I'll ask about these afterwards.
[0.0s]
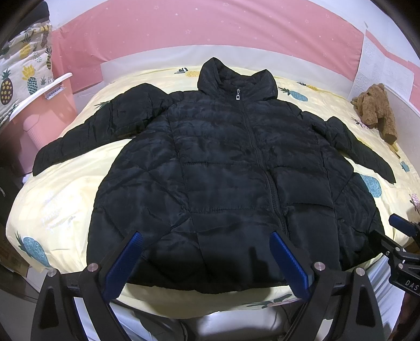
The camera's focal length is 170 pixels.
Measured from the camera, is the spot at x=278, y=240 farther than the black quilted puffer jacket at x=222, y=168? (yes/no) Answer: no
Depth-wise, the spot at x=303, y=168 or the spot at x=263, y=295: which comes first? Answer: the spot at x=263, y=295
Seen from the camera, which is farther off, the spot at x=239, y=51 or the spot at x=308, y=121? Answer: the spot at x=239, y=51
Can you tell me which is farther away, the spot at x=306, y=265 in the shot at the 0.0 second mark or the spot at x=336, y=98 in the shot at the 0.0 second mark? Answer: the spot at x=336, y=98 in the shot at the 0.0 second mark
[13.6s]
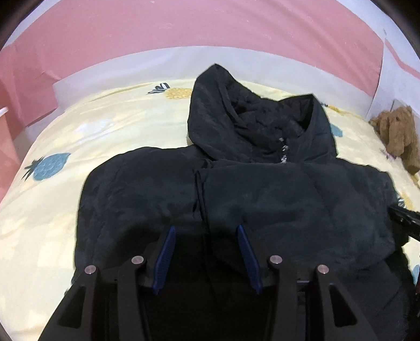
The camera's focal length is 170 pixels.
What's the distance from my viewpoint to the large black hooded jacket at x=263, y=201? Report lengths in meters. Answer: ~0.123 meters
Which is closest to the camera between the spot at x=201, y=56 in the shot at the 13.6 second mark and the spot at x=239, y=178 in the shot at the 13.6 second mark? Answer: the spot at x=239, y=178 in the shot at the 13.6 second mark
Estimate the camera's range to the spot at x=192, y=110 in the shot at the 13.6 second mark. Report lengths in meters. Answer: ~0.263 meters
